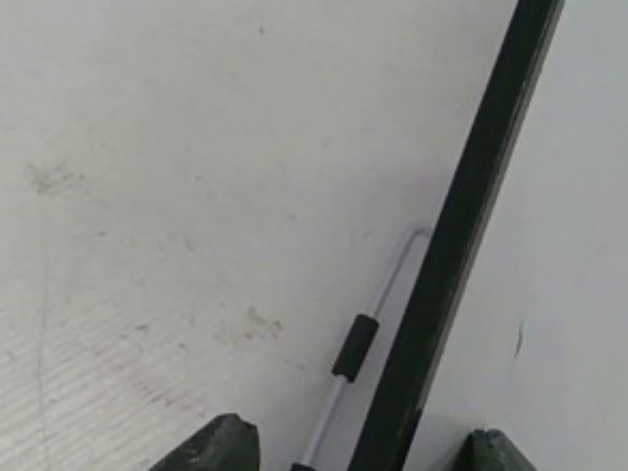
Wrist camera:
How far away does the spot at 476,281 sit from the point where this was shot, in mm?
Close to 137 mm.
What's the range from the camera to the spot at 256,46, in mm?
I'd say 407 mm.
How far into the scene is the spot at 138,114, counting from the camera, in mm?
388 mm, roughly.
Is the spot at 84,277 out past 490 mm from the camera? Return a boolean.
false
